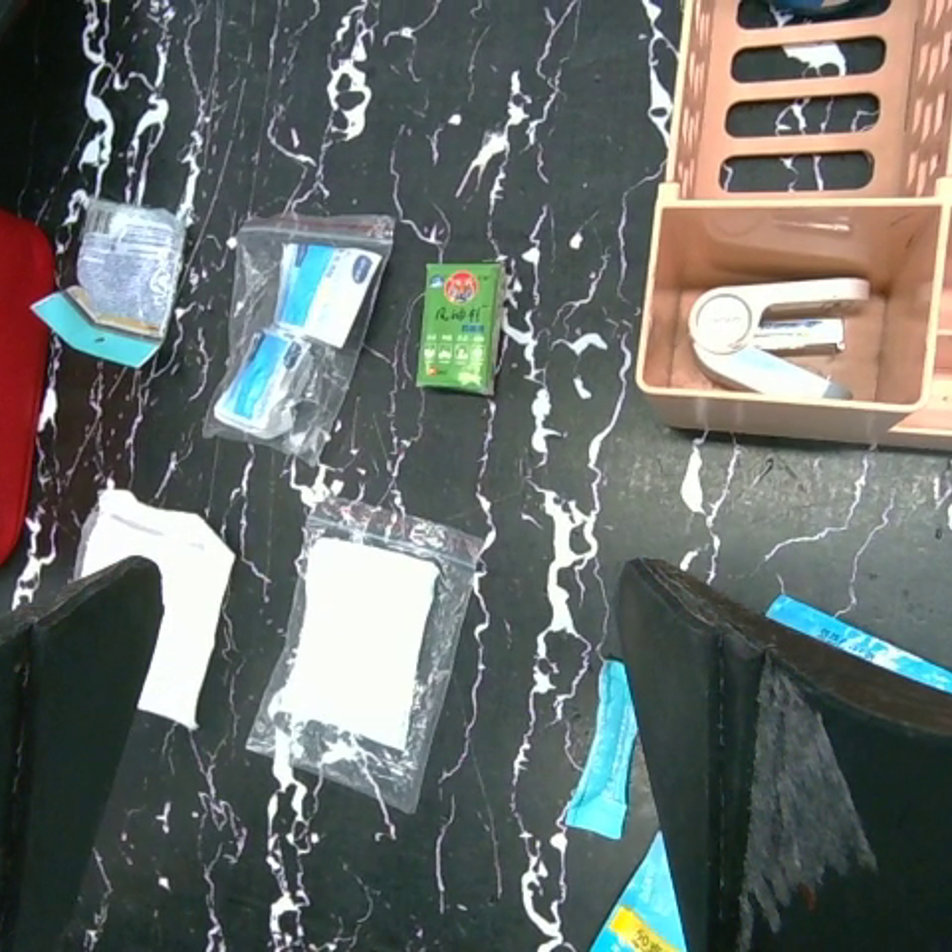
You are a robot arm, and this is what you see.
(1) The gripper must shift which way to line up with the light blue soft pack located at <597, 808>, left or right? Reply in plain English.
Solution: Right!
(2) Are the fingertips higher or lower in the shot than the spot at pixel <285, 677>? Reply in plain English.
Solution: In the shot, the fingertips appear higher than the spot at pixel <285, 677>.
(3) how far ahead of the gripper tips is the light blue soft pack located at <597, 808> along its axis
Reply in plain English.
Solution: 0.8 inches forward.
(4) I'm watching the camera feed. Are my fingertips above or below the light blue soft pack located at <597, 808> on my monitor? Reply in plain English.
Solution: In the image, the fingertips are above the light blue soft pack located at <597, 808>.
